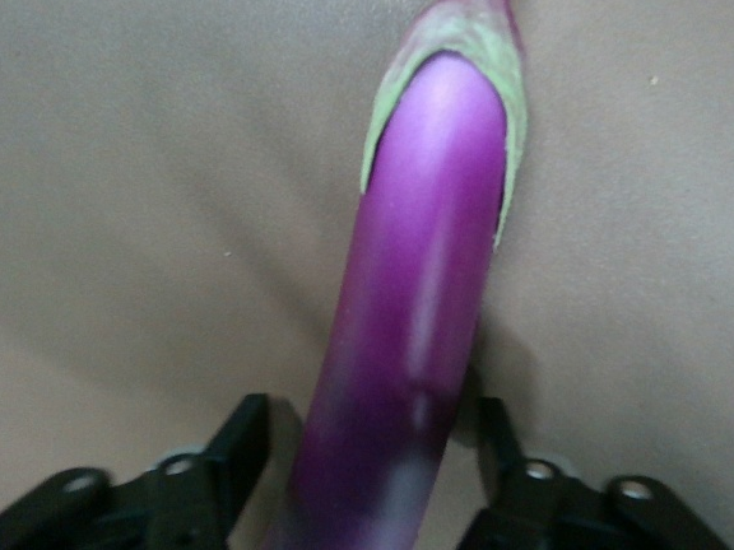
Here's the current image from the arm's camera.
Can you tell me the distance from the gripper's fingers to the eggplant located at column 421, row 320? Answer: around 2.9in
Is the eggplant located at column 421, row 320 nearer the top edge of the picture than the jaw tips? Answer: yes
